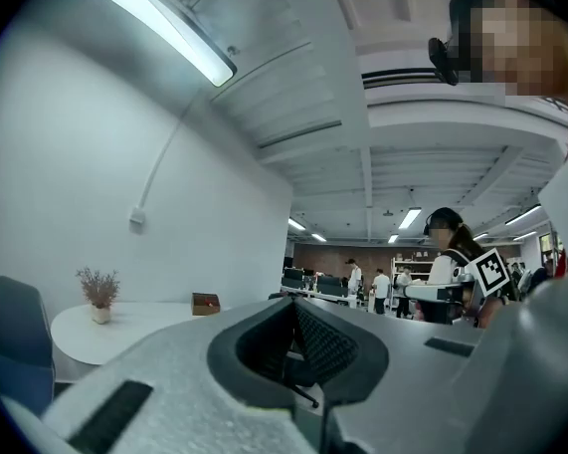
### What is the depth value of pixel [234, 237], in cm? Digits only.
154.3

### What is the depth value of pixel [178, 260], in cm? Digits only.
103.9

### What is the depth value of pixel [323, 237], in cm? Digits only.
491.6

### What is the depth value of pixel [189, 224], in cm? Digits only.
113.0

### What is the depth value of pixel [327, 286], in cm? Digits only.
366.6

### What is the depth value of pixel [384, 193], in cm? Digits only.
240.2

